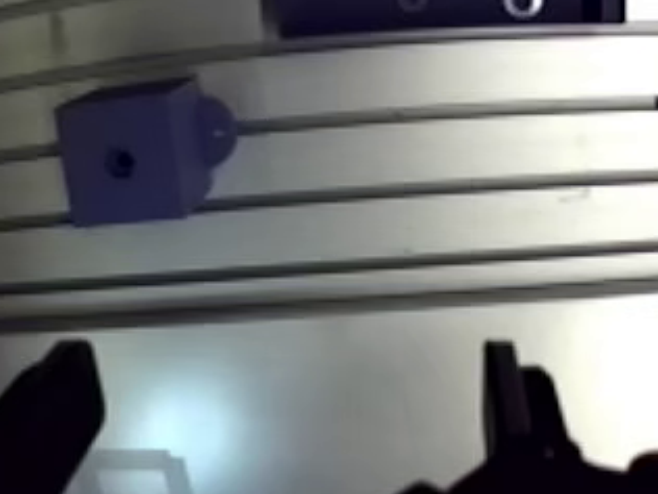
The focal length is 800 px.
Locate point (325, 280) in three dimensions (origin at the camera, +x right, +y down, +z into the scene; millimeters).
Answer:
(-2, 23, 547)

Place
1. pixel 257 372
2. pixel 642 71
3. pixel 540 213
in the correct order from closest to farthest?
pixel 642 71 → pixel 540 213 → pixel 257 372

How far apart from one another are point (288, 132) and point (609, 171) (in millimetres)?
214

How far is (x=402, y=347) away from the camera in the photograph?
54.3 centimetres

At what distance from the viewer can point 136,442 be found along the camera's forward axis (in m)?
0.585

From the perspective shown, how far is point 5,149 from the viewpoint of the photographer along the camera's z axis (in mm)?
533

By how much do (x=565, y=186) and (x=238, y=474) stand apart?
32.0 cm

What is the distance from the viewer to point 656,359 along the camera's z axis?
21.08 inches

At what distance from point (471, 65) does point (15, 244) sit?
346 mm

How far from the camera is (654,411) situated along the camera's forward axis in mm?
548

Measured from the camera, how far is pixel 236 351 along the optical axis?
1.818ft

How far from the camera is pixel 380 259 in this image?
21.35 inches

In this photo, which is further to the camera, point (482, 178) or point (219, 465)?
point (219, 465)

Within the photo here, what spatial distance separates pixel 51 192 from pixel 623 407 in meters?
0.441

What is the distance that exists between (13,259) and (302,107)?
0.804 ft

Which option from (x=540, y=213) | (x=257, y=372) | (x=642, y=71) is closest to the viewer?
(x=642, y=71)

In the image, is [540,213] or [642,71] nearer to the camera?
[642,71]

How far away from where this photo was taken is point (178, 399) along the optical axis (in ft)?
1.874

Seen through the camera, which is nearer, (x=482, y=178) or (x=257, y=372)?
(x=482, y=178)

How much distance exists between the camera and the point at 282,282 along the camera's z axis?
55.1 cm

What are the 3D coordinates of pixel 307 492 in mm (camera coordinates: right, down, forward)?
(-19, 186, 590)

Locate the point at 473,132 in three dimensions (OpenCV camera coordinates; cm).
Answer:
(9.2, -7.4, 50.4)

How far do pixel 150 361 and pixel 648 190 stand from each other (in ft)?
1.206
